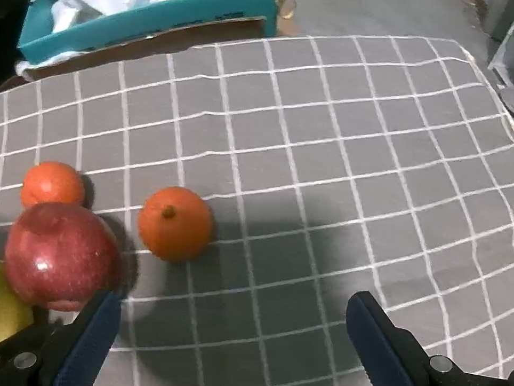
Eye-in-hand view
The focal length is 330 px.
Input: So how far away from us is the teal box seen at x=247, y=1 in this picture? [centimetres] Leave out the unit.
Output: 35.3
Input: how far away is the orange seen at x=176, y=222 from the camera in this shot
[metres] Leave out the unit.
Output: 0.181
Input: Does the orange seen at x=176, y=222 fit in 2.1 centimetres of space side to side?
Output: no
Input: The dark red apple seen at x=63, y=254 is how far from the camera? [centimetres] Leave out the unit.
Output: 14.7
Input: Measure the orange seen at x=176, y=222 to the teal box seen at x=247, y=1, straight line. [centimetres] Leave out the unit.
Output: 32.0
